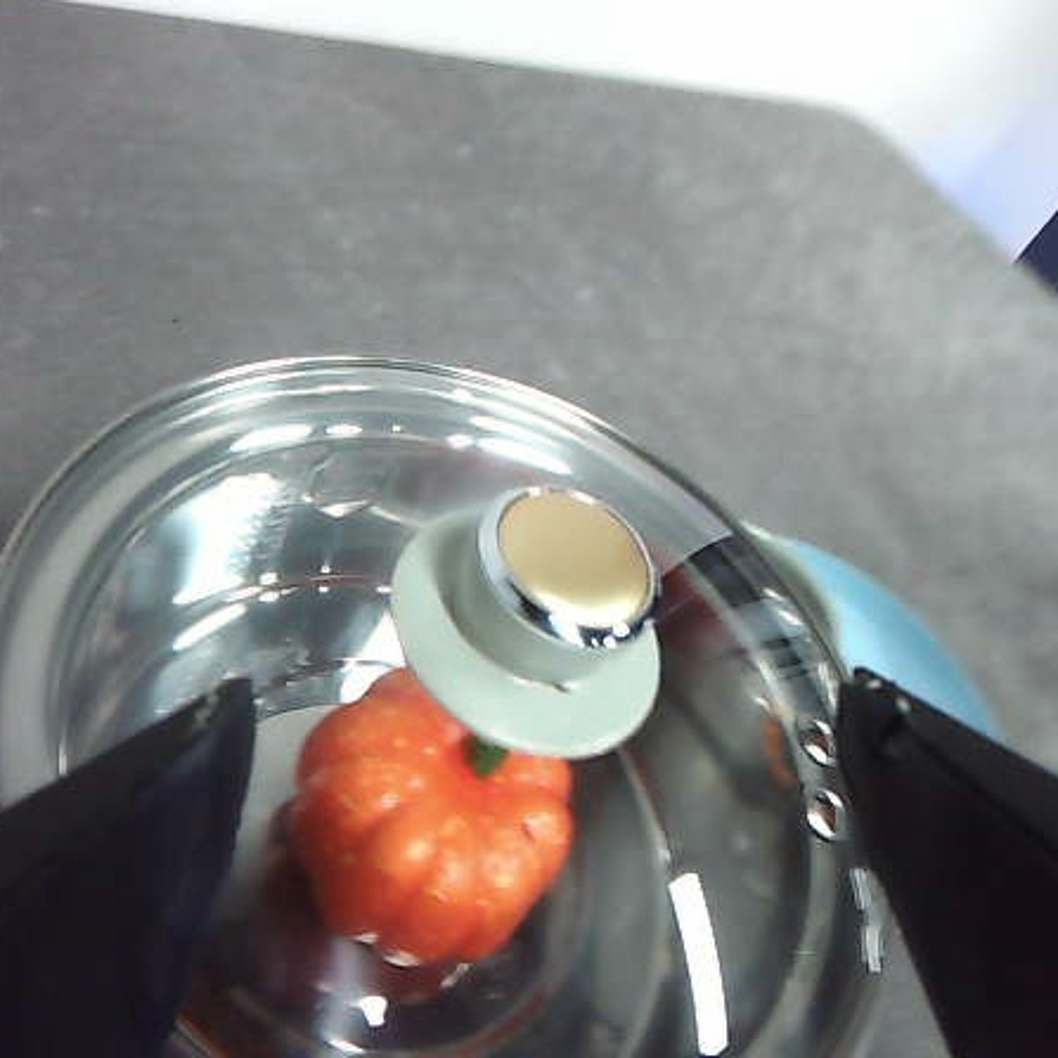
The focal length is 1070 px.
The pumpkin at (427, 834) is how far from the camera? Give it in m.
0.285 m

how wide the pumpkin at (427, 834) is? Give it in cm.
7.6 cm

